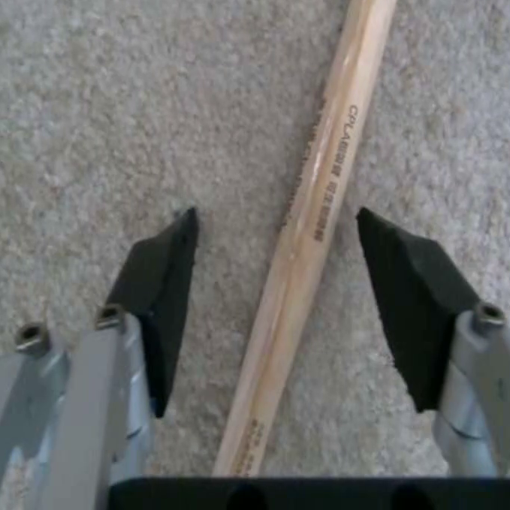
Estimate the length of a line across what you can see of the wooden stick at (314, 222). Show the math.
True size ≈ 1.7 cm
Edges: (286, 214), (334, 229)
Apparent size = √((334 - 286)² + (229 - 214)²) = 50 px
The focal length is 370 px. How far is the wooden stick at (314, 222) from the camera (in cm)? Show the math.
Depth = focal length × true size / apparent size = 370 × 1.7 / 50 = 12.6 cm
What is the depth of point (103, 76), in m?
0.126
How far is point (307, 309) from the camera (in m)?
0.130
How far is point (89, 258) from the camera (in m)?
0.126
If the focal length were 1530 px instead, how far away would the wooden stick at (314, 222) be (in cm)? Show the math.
Depth = focal length × true size / apparent size = 1530 × 1.7 / 50 = 52.0 cm
